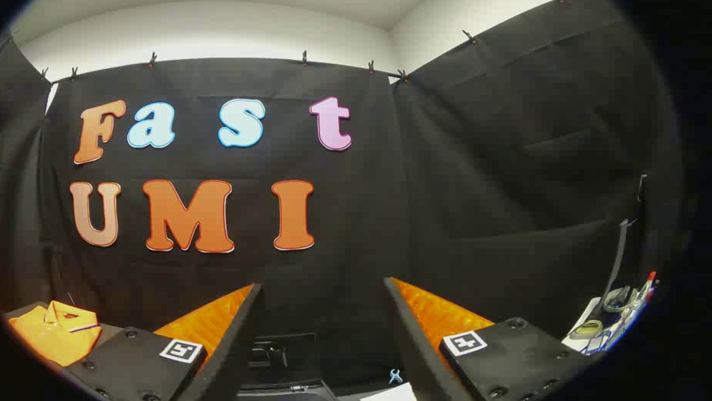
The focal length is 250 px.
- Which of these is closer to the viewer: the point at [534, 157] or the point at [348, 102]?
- the point at [534, 157]
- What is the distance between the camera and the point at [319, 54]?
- around 141.4 centimeters
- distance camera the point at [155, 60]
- around 79.6 centimeters
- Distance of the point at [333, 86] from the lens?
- around 112.5 centimeters
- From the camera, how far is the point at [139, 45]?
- around 77.3 centimeters
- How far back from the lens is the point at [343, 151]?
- around 108.2 centimeters
